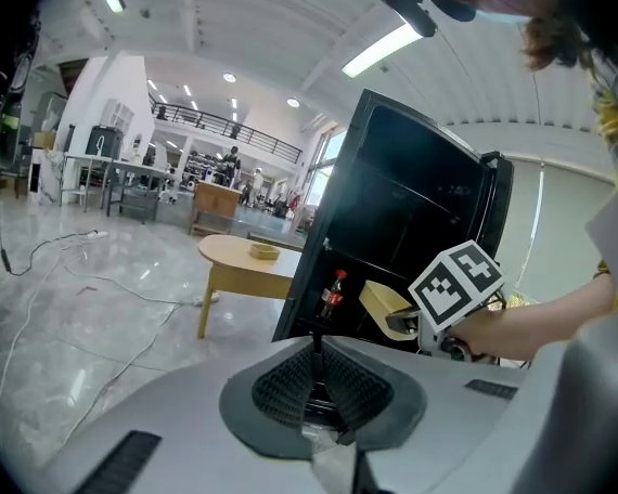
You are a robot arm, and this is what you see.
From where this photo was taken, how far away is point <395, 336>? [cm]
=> 23.9
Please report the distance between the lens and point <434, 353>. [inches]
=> 5.6
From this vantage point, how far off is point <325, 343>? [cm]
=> 9.4
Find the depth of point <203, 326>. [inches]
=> 27.8
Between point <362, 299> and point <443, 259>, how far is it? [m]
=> 0.250
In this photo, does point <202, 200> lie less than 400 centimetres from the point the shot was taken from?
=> yes
